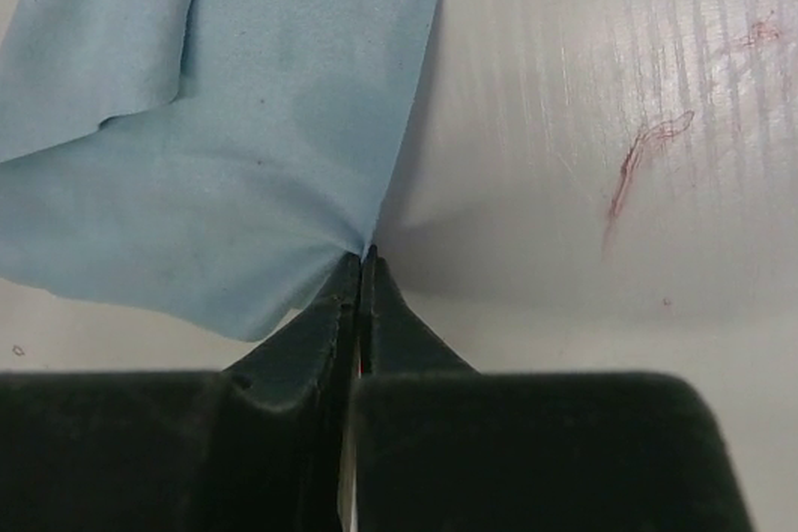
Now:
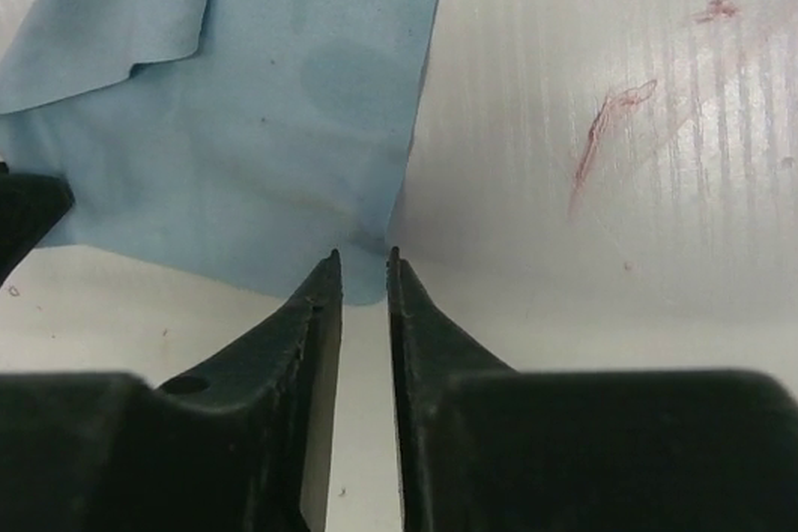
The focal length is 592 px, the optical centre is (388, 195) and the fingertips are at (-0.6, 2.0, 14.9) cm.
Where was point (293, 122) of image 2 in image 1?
[289, 163]
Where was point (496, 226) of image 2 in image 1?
[524, 264]
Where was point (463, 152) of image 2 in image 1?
[483, 190]
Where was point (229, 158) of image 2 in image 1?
[222, 202]
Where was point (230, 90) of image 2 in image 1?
[219, 133]
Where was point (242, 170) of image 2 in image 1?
[237, 214]
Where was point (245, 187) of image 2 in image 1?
[242, 230]
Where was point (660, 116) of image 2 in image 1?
[699, 148]
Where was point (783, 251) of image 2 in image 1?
out of view
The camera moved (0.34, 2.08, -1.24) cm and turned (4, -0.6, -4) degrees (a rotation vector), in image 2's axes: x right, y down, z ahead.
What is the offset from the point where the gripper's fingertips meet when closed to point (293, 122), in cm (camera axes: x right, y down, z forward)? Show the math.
Same point in image 1: (289, 163)
Lens distortion: small
Without the rotation = (289, 163) rotated by (-4, 0.6, 4) degrees = (297, 198)
Shift in y = 198 - 122 = 76 px
Pixels from centre = 198 - 195 = 3 px
Depth = (focal length * move down - pixels from centre * move ahead) / shift = (592 * 2.08 - 3 * (-1.24)) / 76 = (1231.36 - (-3.72)) / 76 = 1235.08 / 76 = 16.3 cm
Right of the camera = (x - centre x) * depth / focal length = (293 - 388) * 16.3 / 592 = -2.6 cm
Down from the camera = (y - centre y) * depth / focal length = (122 - 195) * 16.3 / 592 = -2.0 cm
Offset = (right, down, depth) - fingertips = (-2.6, -2.0, 16.3) - (-0.6, 2.0, 14.9) = (-2.0, -4.0, 1.4) cm
Between the fingers? no
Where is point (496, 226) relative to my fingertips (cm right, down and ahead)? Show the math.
Same point in image 1: (524, 264)
Lens distortion: small
Without the rotation = (524, 264) rotated by (-4, 0.6, 4) degrees = (525, 316)
Shift in y = 316 - 226 = 90 px
Pixels from centre = 316 - 195 = 121 px
Depth = (focal length * move down - pixels from centre * move ahead) / shift = (592 * 2.08 - 121 * (-1.24)) / 90 = (1231.36 - (-150.04)) / 90 = 1381.4 / 90 = 15.3 cm
Right of the camera = (x - centre x) * depth / focal length = (496 - 388) * 15.3 / 592 = 2.8 cm
Down from the camera = (y - centre y) * depth / focal length = (226 - 195) * 15.3 / 592 = 0.8 cm
Offset = (right, down, depth) - fingertips = (2.8, 0.8, 15.3) - (-0.6, 2.0, 14.9) = (3.4, -1.2, 0.4) cm
Between the fingers? maybe
